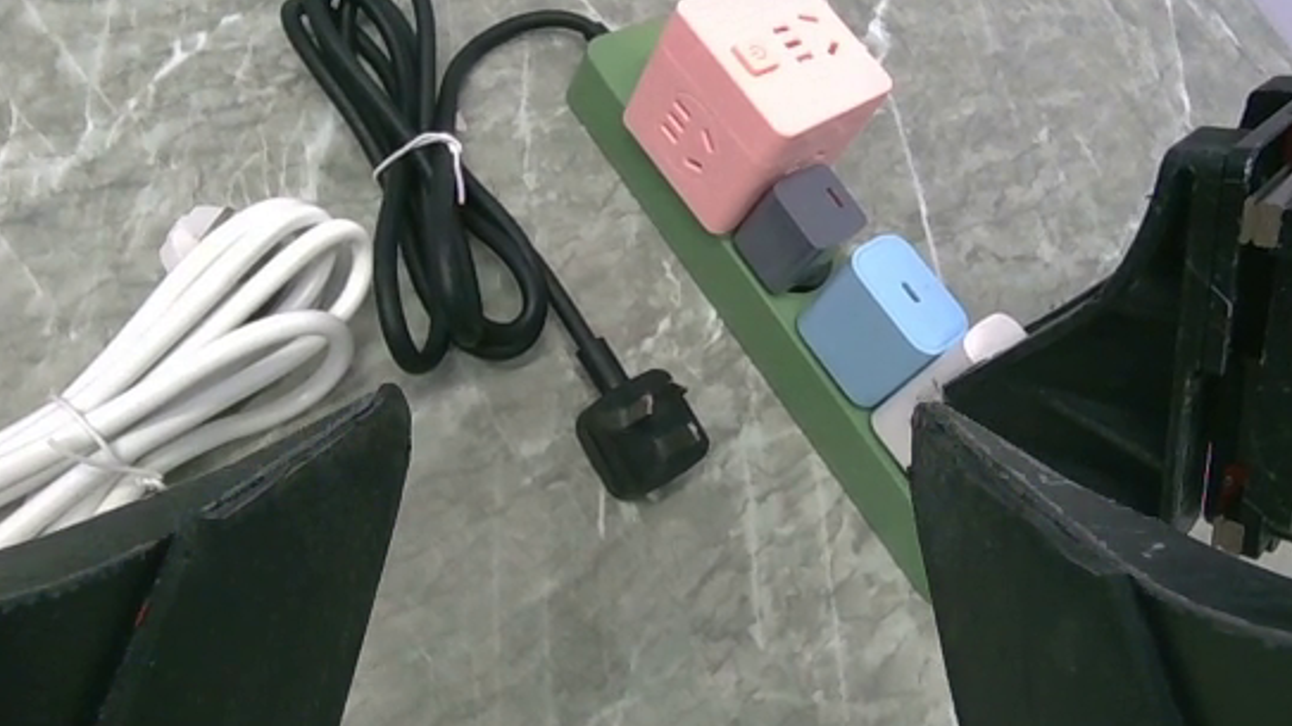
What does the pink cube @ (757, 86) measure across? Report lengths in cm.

8.0 cm

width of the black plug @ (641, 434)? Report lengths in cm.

3.6 cm

